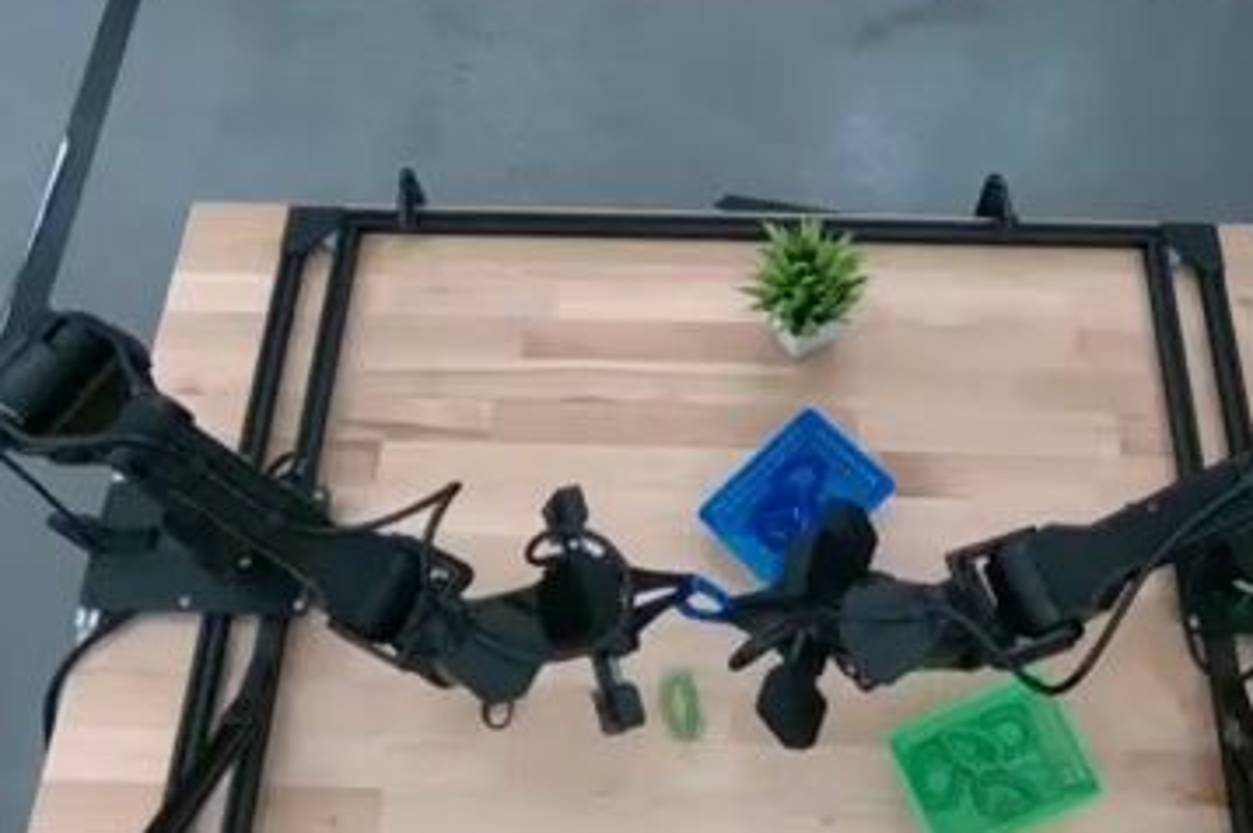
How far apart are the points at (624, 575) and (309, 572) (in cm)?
22.0
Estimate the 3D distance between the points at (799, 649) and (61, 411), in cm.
50.9
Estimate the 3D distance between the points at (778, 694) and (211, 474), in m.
0.395
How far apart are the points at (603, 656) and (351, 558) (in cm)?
19.6
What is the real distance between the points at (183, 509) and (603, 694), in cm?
35.7
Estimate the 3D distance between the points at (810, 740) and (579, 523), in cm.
22.7
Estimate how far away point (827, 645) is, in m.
0.802
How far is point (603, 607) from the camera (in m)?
0.755
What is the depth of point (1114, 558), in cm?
71.0
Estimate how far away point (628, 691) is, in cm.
79.4
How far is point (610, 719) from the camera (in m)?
0.795
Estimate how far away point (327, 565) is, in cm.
73.5
